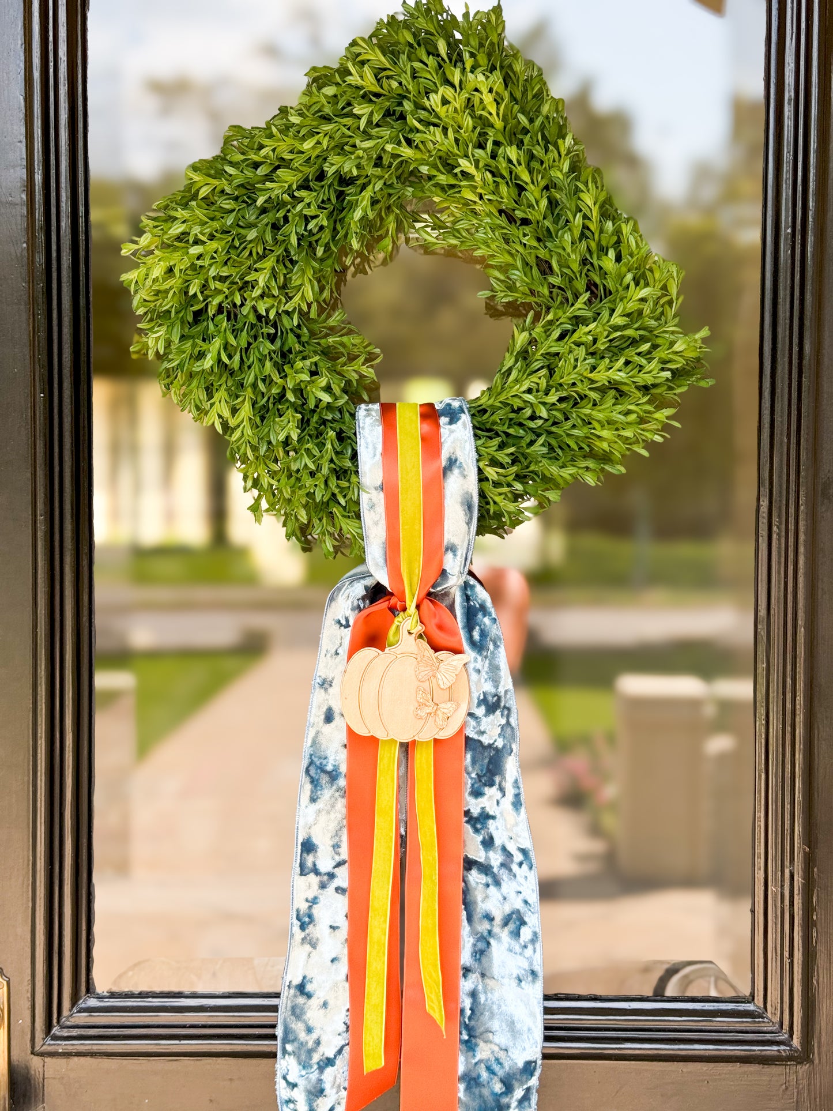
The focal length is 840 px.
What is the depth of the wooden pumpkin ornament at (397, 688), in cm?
70.9
